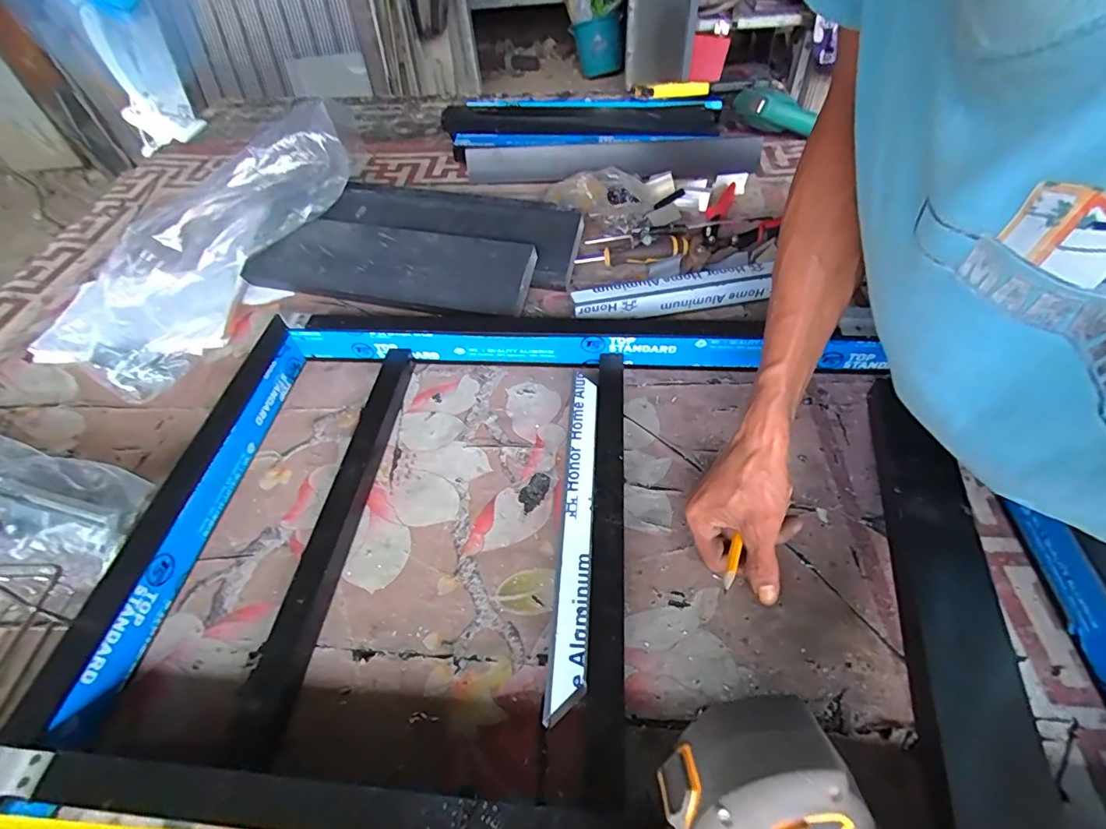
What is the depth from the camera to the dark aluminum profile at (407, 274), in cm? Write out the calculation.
Opposite edges: (253, 255), (529, 289)
Physical span parallel to the image plane ≈ 35.1 cm
Span in pixels = sqrt((529 - 253)^2 + (289 - 255)^2) = 278 px
Focal length ≈ 500 px
Distance = focal length * physical span / span in pixels = 500 * 35.1 / 278 = 63.1 cm
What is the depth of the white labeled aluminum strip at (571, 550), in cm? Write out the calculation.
Opposite edges: (589, 378), (556, 723)
Physical span parallel to the image plane ≈ 27.7 cm
Span in pixels = sqrt((589 - 556)^2 + (723 - 378)^2) = 347 px
Distance = focal length * physical span / span in pixels = 500 * 27.7 / 347 = 39.9 cm
